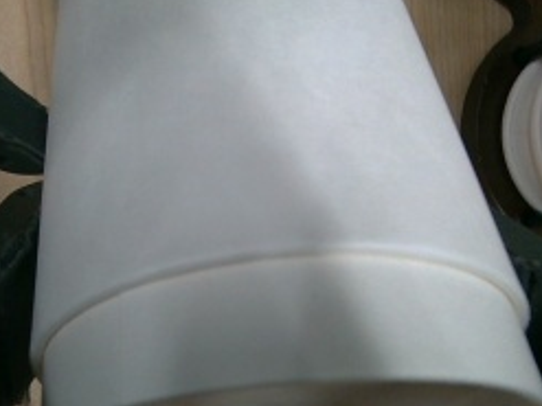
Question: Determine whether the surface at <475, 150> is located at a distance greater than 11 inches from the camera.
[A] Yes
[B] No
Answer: [B] No

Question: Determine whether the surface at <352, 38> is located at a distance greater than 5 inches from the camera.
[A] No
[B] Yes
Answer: [A] No

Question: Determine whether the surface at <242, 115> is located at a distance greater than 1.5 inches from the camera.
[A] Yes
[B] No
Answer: [A] Yes

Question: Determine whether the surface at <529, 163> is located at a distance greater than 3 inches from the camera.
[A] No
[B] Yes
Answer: [B] Yes

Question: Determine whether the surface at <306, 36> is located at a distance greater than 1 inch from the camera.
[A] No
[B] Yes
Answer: [B] Yes

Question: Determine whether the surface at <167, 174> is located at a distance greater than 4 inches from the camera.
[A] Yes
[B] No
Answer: [B] No

